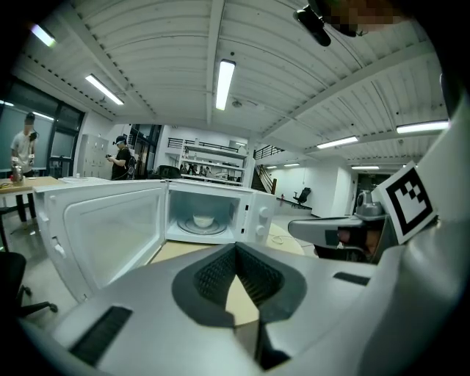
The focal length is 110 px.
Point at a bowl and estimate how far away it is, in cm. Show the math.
Position in the image: (203, 221)
Edge pixels: (194, 221), (212, 221)
Span in the image = 212 - 194 = 18 px
Real span ≈ 8.5 cm
Distance from the camera = focal length * real span / span in the image = 110 * 8.5 / 18 = 51.9 cm
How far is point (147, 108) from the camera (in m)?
2.332
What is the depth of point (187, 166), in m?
3.467
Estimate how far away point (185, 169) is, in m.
3.215
